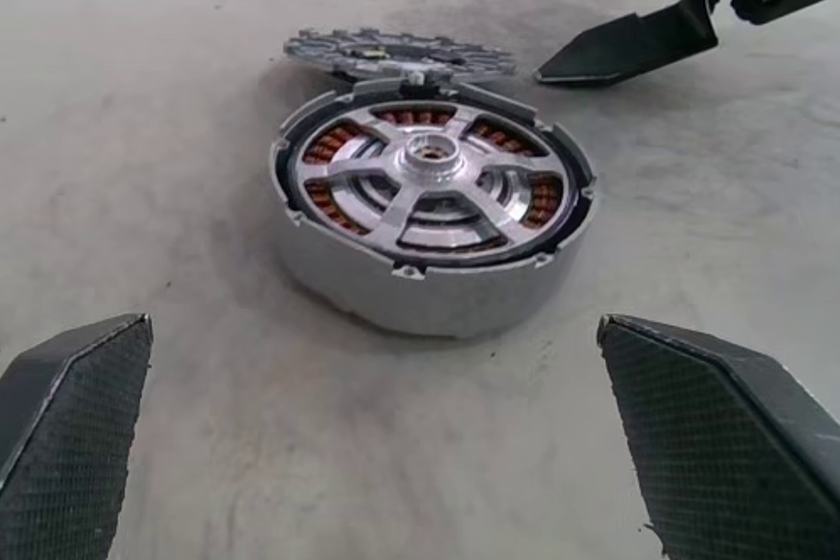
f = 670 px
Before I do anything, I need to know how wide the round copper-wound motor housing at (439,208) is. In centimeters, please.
My estimate is 8.7 centimeters.
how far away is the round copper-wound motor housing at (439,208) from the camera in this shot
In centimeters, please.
Roughly 18.5 centimeters.
